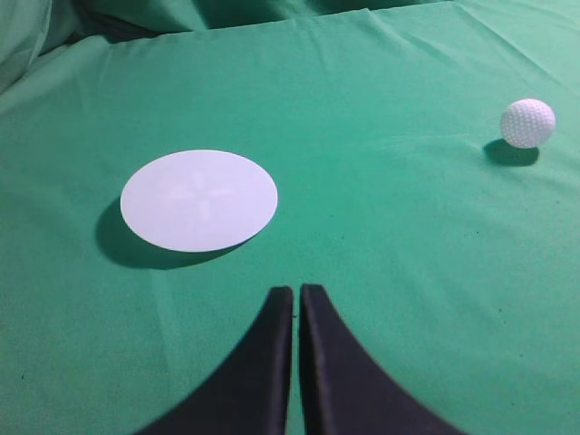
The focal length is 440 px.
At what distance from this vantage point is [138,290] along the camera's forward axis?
0.292 meters

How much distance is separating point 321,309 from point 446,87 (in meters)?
0.429

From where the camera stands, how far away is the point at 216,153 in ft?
1.275

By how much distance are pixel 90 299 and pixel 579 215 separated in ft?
1.101

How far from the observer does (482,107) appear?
0.436m

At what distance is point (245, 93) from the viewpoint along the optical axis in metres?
0.500

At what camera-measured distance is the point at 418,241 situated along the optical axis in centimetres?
30.7

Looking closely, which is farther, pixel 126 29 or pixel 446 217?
pixel 126 29

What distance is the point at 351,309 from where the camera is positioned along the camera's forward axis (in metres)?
0.268

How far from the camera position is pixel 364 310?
26.7 centimetres

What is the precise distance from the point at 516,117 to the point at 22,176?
0.424 m

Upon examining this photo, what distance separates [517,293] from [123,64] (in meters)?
0.530

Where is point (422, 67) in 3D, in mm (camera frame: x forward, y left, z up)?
(516, -152, 156)

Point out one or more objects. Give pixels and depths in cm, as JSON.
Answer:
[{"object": "flat white round plate", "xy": [198, 200], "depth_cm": 34.6}]

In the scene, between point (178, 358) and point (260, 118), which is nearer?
point (178, 358)

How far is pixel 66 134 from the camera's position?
0.455m

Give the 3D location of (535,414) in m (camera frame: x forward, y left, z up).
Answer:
(0.215, -0.117, -0.101)
